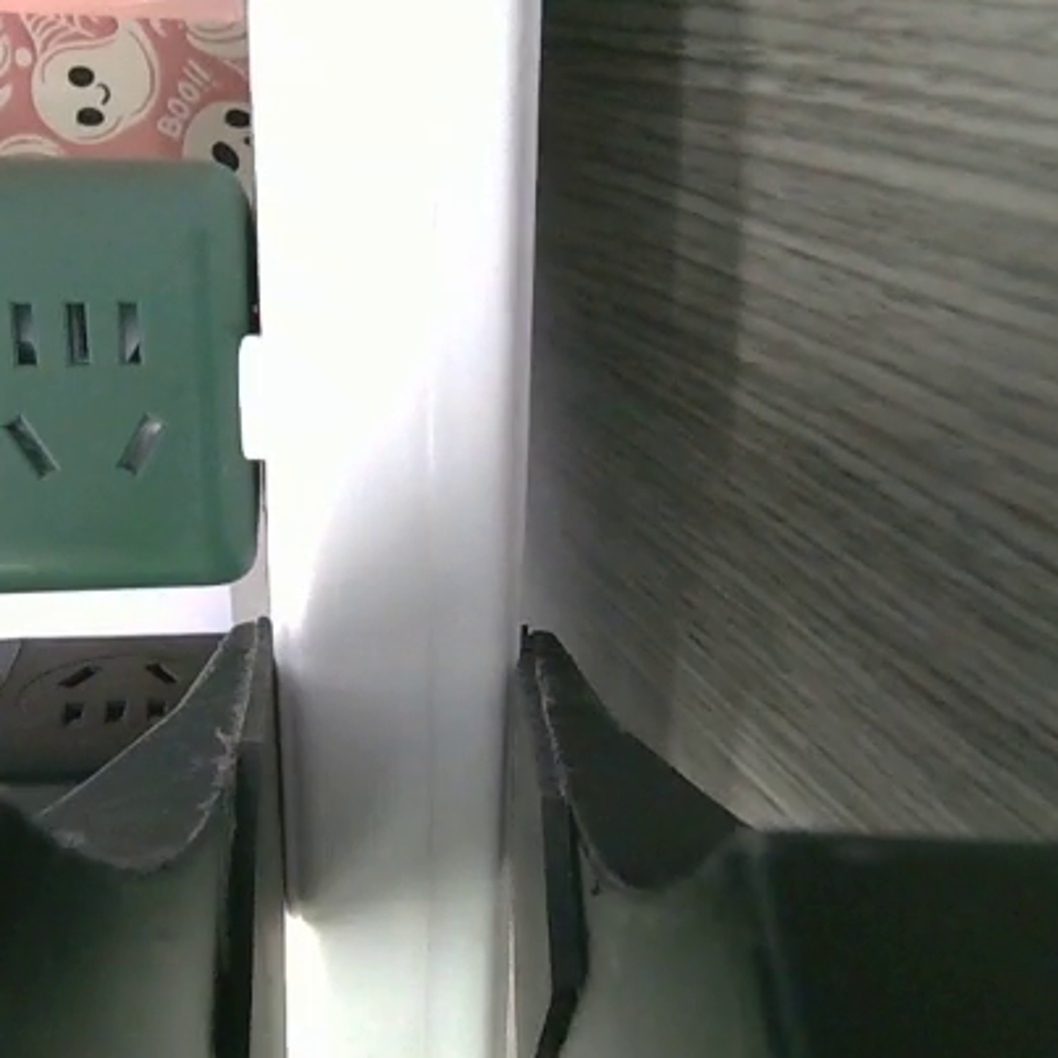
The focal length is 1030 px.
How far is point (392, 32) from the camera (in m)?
0.099
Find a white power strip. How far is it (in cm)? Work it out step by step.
Pixel: (392, 287)
Endpoints: (269, 522), (523, 522)
Span in the image = 523 - 269 = 254 px
True span: about 2.8 cm
Distance = focal length * true span / span in the image = 1030 * 2.8 / 254 = 11.4 cm
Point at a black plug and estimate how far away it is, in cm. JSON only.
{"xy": [64, 694], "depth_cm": 18.2}
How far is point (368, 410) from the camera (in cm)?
10.9
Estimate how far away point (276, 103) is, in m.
0.101
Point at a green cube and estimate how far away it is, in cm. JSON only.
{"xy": [11, 379], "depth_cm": 13.9}
